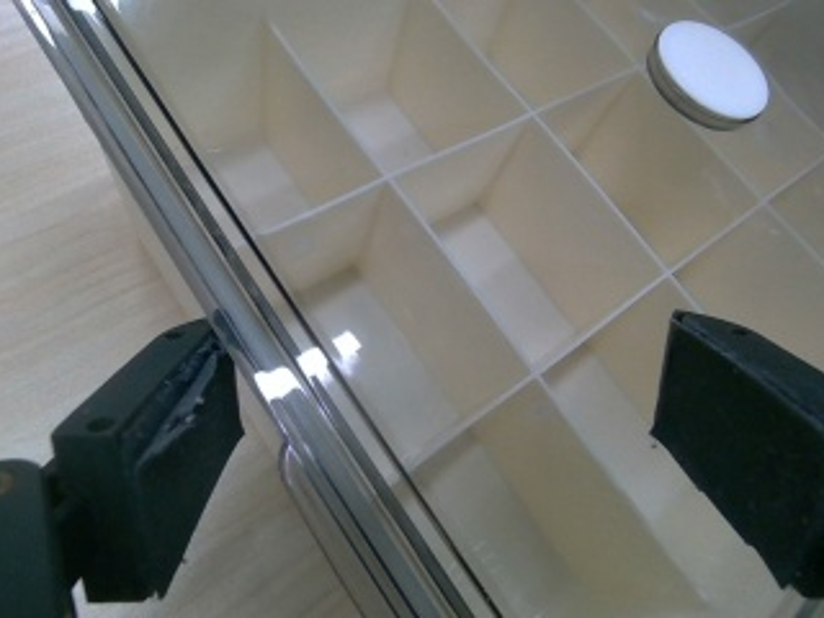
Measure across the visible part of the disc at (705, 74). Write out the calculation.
True size ≈ 3.5 cm
Opposite edges: (654, 40), (761, 111)
Size in pixels = √((761 − 654)² + (111 − 40)²) = 128 px
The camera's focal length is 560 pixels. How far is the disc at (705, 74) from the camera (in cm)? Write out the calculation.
Distance from the camera = focal length × true size / size in pixels = 560 × 3.5 / 128 = 15.3 cm
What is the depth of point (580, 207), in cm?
17.4
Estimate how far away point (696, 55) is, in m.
0.154
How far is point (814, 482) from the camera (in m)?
0.064
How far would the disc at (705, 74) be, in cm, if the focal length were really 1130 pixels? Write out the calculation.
Distance from the camera = focal length × true size / size in pixels = 1130 × 3.5 / 128 = 30.9 cm
